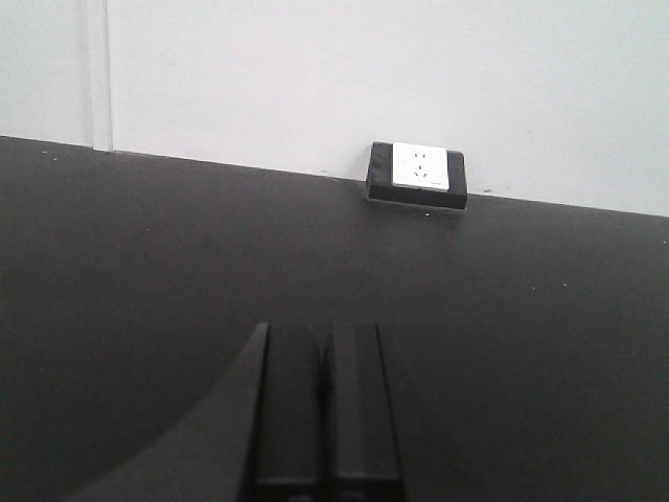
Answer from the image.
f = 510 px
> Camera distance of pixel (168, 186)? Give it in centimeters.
71.8
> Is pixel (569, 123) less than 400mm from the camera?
no
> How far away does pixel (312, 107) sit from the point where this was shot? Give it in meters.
0.812
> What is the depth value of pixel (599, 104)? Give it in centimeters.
80.2
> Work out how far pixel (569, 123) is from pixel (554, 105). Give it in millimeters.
40
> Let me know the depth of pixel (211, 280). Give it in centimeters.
49.8
